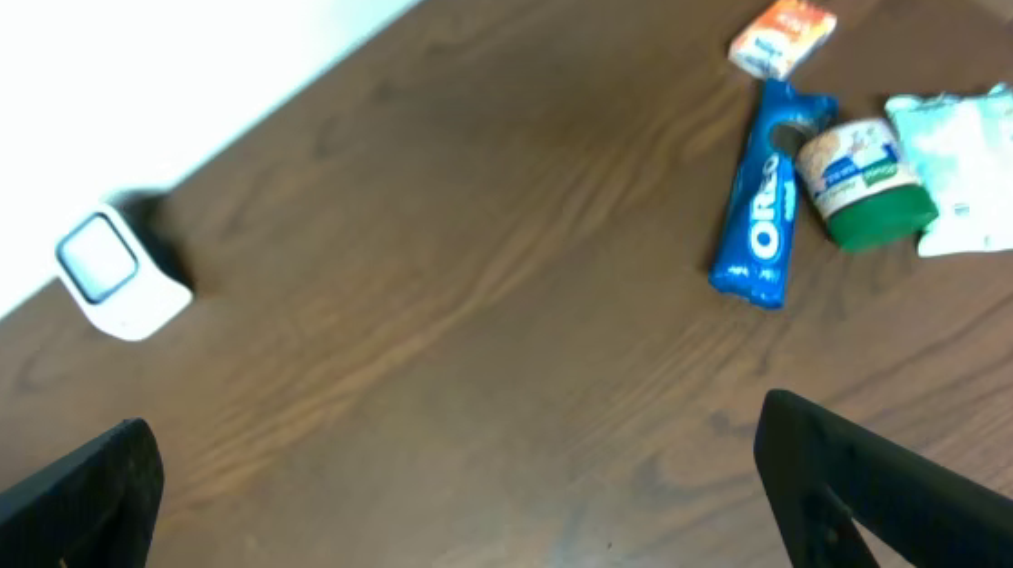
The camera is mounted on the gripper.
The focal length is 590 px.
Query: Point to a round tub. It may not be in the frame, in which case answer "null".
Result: (x=855, y=178)
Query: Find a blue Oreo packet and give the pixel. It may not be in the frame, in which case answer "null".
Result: (x=757, y=213)
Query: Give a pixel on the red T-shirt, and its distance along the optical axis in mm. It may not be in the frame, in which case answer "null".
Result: null
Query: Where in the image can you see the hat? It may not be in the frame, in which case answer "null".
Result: null
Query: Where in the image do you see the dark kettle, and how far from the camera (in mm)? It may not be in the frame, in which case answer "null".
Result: null
